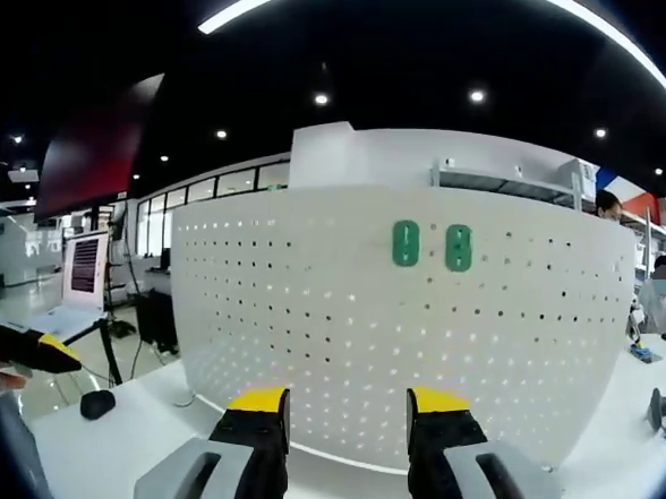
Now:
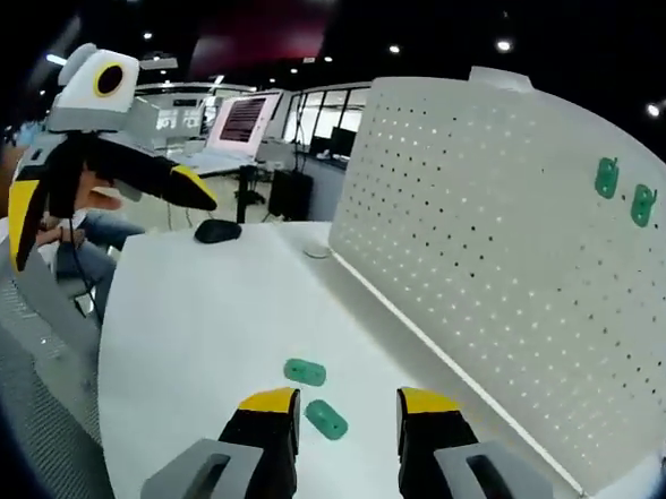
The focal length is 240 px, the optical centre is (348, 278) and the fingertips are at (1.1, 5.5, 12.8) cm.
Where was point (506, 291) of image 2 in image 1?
[369, 360]
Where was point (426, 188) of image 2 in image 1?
[255, 294]
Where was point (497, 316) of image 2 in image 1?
[373, 385]
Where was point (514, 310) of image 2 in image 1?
[388, 372]
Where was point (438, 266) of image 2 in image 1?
[294, 363]
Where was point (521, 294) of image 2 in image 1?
[386, 356]
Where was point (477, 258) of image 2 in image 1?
[325, 342]
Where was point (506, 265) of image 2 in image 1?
[356, 337]
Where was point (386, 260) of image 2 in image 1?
[246, 374]
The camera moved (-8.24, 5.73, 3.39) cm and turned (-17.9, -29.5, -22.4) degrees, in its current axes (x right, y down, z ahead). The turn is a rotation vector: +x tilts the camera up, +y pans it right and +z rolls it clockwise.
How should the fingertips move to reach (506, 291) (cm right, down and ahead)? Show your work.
Match in image 1: (369, 360)
Lens distortion: too large to triangulate
Estimated depth: about 23.4 cm
Right of the camera: about 18.4 cm
Down from the camera: about 1.4 cm
Offset = (right, down, depth) - fingertips = (18.4, 1.4, 23.4) - (1.1, 5.5, 12.8) = (17.3, -4.1, 10.6) cm
Between the fingers? no
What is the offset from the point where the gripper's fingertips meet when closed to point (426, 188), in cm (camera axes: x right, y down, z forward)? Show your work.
Match in image 1: (255, 294)
Lens distortion: too large to triangulate
Estimated depth: about 29.9 cm
Right of the camera: about 10.7 cm
Down from the camera: about -12.4 cm
Offset = (right, down, depth) - fingertips = (10.7, -12.4, 29.9) - (1.1, 5.5, 12.8) = (9.6, -17.9, 17.1) cm
Between the fingers? no
